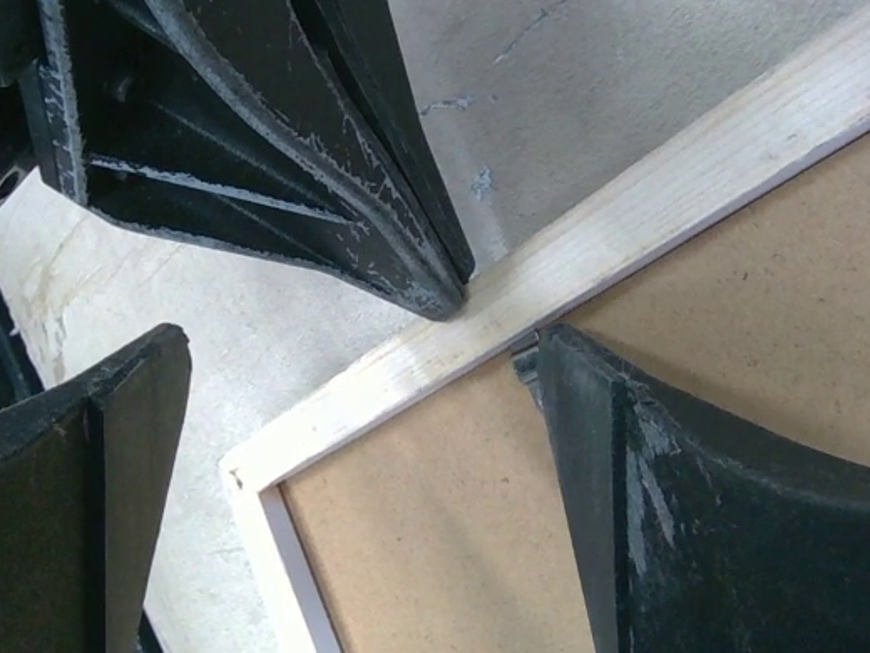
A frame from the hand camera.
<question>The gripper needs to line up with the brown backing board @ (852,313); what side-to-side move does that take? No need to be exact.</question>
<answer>Estimate: 0.08 metres right.</answer>
